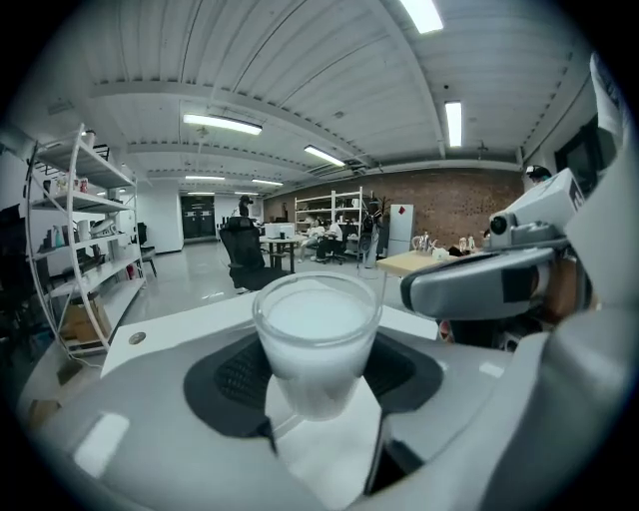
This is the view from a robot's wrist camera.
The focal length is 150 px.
Depth reading at the point at (381, 237)?
A) 1.22 meters
B) 2.59 meters

B) 2.59 meters

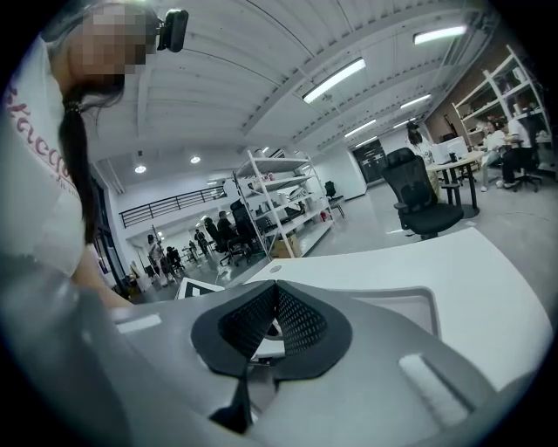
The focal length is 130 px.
Depth reading at the point at (320, 282)?
A) 0.14 meters
B) 0.24 meters
C) 0.42 meters

B) 0.24 meters

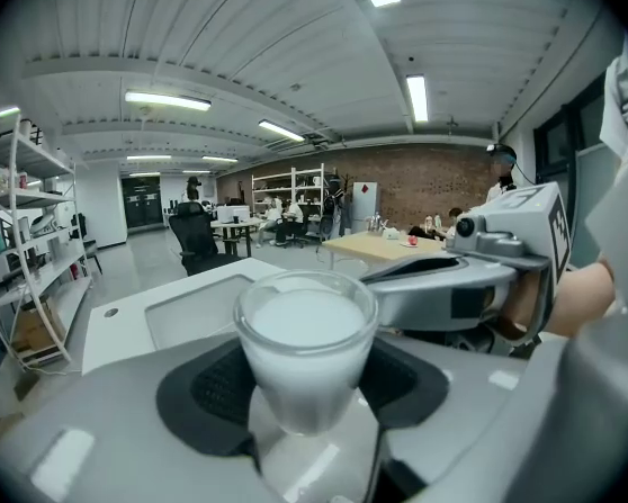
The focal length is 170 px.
Depth reading at the point at (277, 260)?
A) 1.23 meters
B) 0.61 meters
C) 0.31 meters
D) 2.44 meters

D) 2.44 meters

